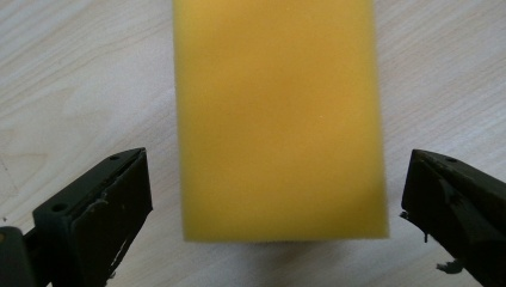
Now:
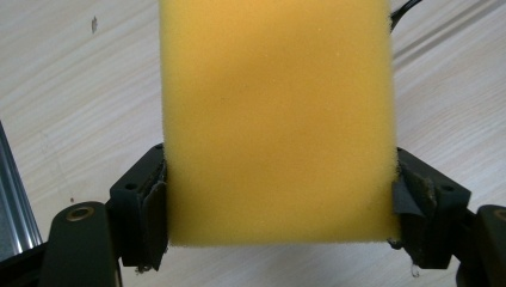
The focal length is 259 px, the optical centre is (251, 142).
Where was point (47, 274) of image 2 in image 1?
on the gripper
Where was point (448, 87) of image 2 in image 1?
out of view
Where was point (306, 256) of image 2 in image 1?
hidden
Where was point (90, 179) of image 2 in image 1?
[18, 127]
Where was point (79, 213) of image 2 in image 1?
on the gripper
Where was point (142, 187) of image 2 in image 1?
on the gripper
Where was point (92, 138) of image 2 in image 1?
[15, 64]
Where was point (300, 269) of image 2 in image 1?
[334, 253]
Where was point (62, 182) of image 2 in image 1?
out of view
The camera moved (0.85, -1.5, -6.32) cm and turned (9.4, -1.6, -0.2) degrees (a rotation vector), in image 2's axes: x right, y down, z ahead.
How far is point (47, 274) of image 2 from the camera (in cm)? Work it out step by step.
Same point in image 1: it moves with the camera, so can't triangulate
Estimated depth: about 4.8 cm
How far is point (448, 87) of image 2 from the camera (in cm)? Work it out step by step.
Same point in image 1: out of view, so can't triangulate
Estimated depth: about 17.7 cm
